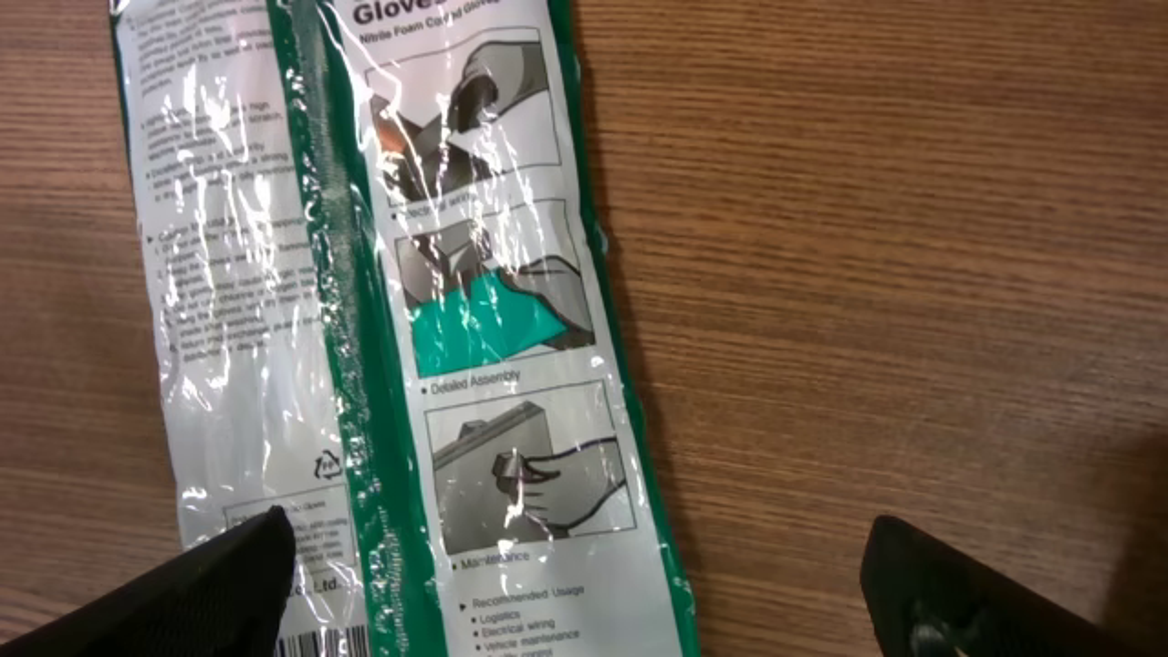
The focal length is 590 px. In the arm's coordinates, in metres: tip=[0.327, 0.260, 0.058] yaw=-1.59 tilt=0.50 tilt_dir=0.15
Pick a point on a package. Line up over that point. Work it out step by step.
Package: pixel (398, 400)
Where the gripper would land: (598, 477)
Offset right in the image ≈ -0.053 m
Offset up in the image ≈ 0.018 m
Image right, in the arm's axes = (cos(yaw), sin(yaw)) = (cos(-1.59), sin(-1.59)) = (-0.019, -1.000)
Image up, in the arm's axes = (-sin(yaw), cos(yaw)) = (1.000, -0.019)
Move = offset right · image right + offset up · image up = -0.053 · (-0.019, -1.000) + 0.018 · (1.000, -0.019) = (0.019, 0.053) m
New position = tip + move = (0.327, 0.260) + (0.019, 0.053) = (0.346, 0.313) m
Length of the move = √(0.019² + 0.053²) = 0.056 m
Lined up to begin with (within 0.02 m)? 0.056 ≥ 0.02, so no
